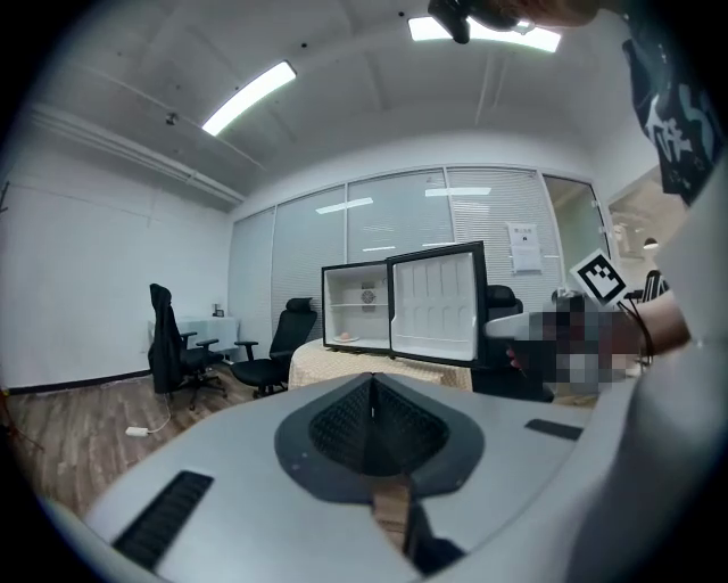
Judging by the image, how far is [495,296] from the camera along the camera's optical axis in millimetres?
1109

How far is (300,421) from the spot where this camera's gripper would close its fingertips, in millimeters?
64

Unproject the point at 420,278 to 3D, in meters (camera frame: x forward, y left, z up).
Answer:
(0.694, -0.220, 0.054)

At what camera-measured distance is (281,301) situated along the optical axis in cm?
202.1

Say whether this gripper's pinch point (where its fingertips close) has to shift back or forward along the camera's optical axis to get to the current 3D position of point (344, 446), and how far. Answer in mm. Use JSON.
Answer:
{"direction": "back", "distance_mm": 37}

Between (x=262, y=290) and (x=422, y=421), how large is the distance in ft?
8.347

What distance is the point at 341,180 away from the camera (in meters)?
1.837

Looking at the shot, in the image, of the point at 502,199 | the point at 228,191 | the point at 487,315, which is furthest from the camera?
the point at 228,191

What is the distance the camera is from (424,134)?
1.558 metres

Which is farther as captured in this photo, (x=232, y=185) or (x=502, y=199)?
(x=232, y=185)

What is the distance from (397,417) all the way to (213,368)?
3222 millimetres

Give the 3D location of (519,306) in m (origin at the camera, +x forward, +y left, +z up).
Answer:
(1.062, -1.162, -0.119)

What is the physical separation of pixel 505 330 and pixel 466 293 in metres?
0.436

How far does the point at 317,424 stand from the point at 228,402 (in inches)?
83.04

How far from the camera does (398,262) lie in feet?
2.482

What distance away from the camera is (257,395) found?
4.713 ft

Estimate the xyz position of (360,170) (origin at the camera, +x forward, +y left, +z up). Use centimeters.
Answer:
(177.6, 8.6, 142.4)

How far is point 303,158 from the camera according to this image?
2.045 meters

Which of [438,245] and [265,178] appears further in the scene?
[265,178]

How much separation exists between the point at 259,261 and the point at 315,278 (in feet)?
3.383

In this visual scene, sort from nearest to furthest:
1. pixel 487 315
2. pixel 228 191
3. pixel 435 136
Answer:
pixel 487 315
pixel 435 136
pixel 228 191

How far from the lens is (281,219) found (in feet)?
6.908

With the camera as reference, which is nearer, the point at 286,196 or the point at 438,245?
the point at 438,245

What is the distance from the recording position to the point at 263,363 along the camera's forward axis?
1348mm

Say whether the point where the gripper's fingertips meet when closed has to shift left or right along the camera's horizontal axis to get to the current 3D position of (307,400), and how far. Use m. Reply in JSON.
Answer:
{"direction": "left", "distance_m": 0.037}

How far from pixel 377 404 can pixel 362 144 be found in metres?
2.568

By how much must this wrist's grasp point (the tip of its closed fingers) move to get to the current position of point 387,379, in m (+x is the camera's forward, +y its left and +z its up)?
(-0.013, -0.004, 0.000)
